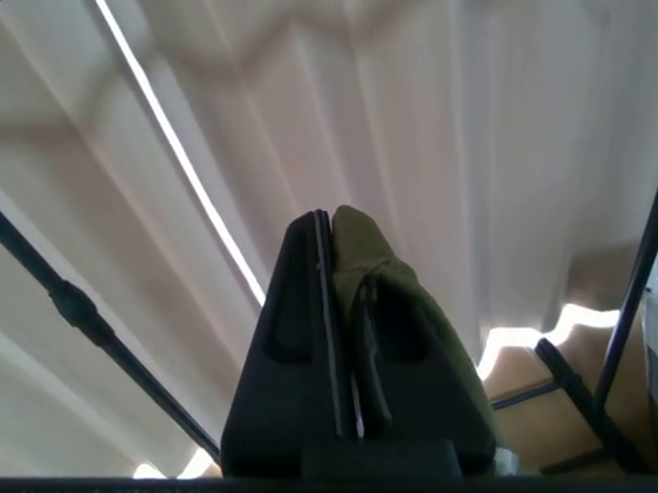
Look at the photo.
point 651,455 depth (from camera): 36.9 inches
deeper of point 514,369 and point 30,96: Point 514,369
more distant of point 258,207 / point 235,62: Point 258,207
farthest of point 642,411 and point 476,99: Point 642,411
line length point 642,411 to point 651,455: 3.4 inches
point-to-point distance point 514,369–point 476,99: 29.4 inches
